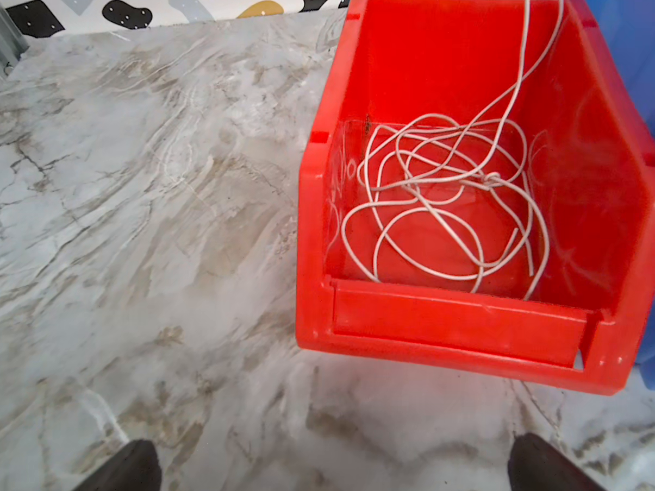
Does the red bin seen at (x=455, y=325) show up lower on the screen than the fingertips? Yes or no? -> no
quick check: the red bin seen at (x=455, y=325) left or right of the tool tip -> right
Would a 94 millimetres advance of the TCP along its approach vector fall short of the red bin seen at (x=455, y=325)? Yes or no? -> no
